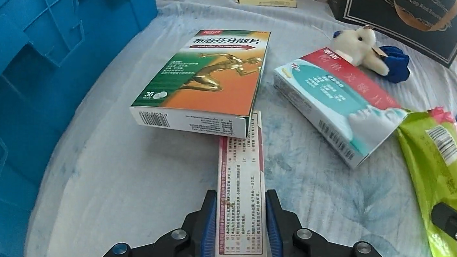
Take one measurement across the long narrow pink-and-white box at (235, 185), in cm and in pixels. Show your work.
Real size ≈ 2.6 cm
Endpoints: (218, 185), (264, 185)
Size in pixels = 264 - 218 = 46 px
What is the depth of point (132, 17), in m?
0.223
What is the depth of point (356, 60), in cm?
17.1
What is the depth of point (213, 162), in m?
0.141
